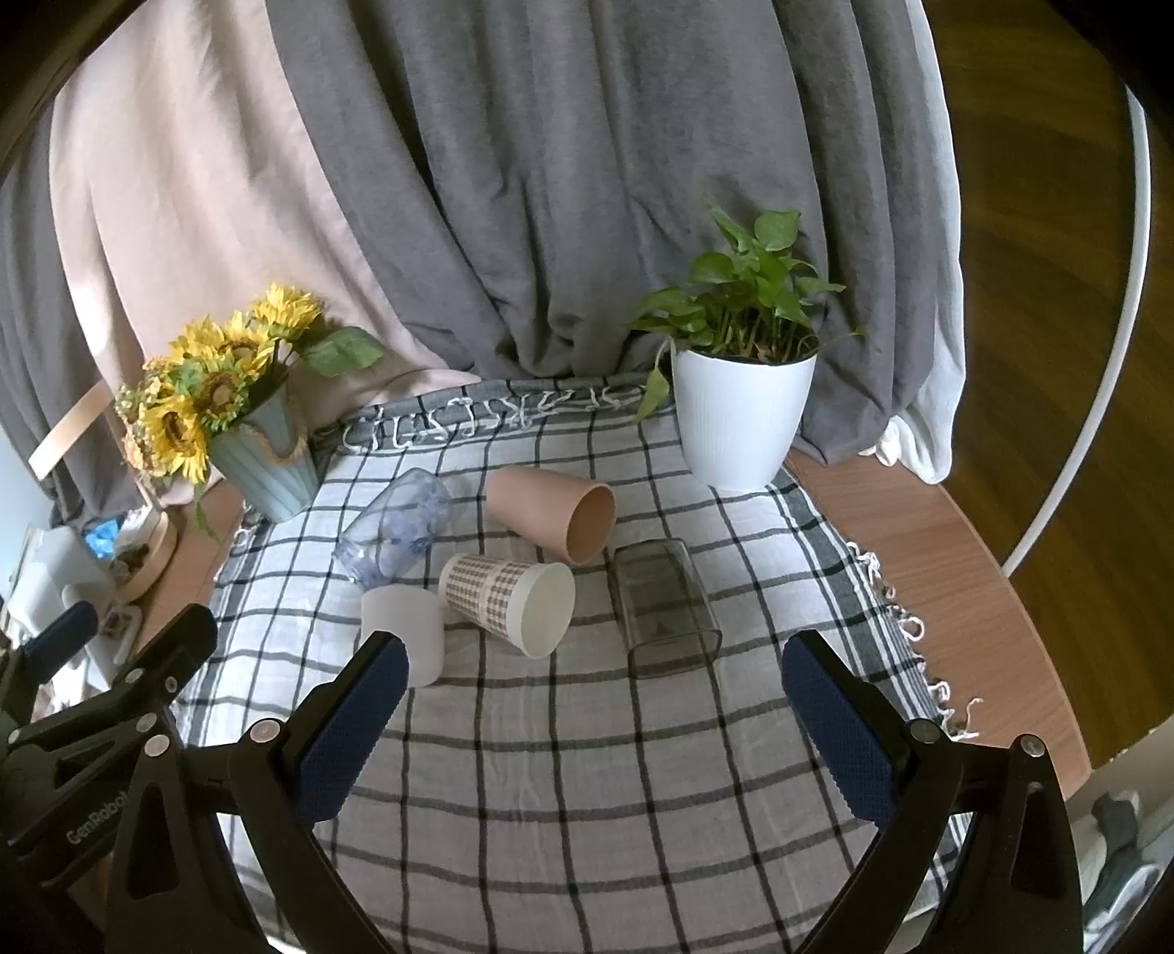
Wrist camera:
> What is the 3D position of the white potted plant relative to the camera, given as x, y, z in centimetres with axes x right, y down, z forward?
(12.9, -7.5, 37.2)
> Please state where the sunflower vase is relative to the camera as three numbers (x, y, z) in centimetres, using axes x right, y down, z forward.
(-37.2, -4.6, 42.0)
